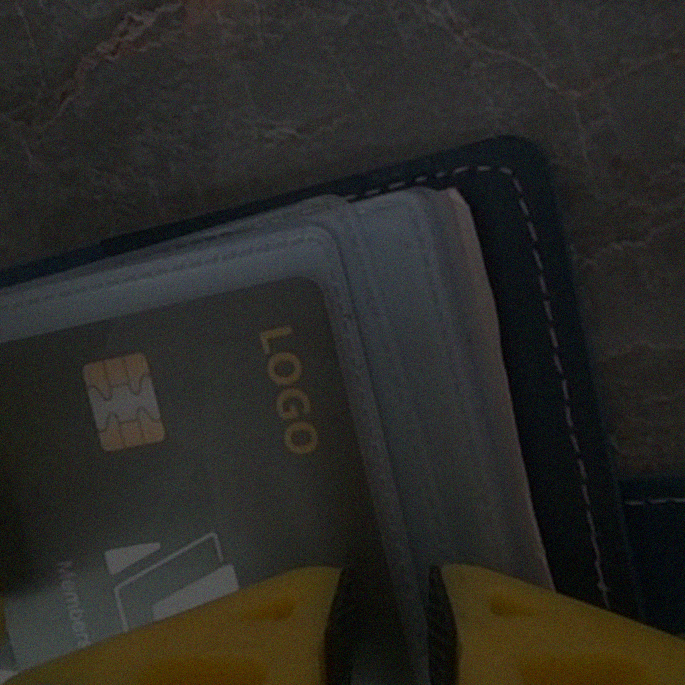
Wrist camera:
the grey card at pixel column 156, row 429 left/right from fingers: Left 28 millimetres
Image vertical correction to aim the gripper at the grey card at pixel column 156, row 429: Up
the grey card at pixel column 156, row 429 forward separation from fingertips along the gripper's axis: 10 millimetres
